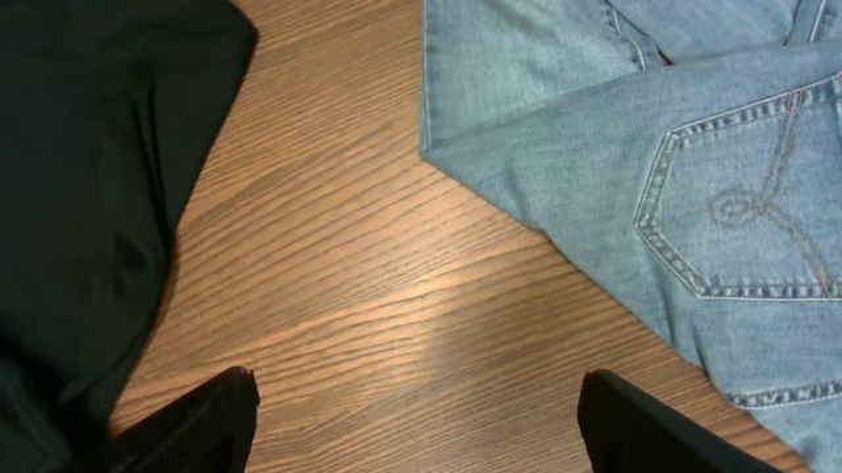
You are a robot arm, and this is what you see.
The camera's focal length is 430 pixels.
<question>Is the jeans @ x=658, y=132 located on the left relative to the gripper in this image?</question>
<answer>no</answer>
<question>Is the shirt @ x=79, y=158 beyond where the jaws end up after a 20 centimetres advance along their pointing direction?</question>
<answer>yes</answer>
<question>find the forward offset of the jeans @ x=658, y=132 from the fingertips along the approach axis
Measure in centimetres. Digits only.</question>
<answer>21</answer>
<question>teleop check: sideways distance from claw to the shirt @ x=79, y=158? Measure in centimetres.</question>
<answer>left: 29</answer>
